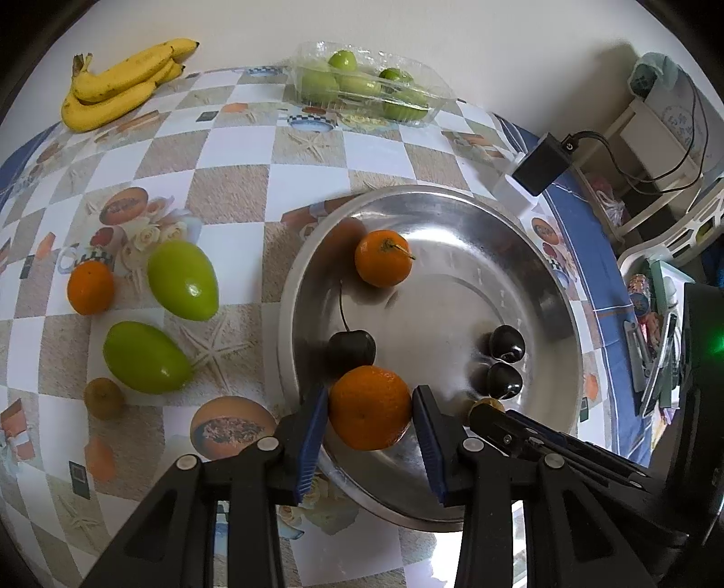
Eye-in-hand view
Please tell me the depth of the black charger located at (541, 165) as seen from the camera. -> 8.4 inches
Less than 20 inches between the lens and the steel bowl located at (520, 271)? -> yep
Determine the distance from the steel bowl located at (520, 271) to the black charger located at (541, 165). -> 4.9 inches
